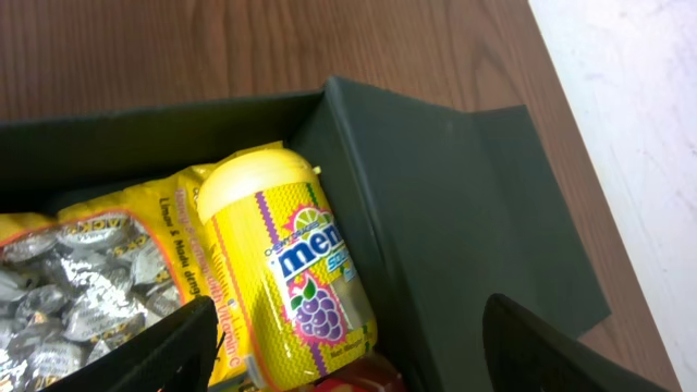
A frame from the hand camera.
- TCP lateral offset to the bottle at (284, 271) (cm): left by 2.3
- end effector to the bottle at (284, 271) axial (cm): 3.8
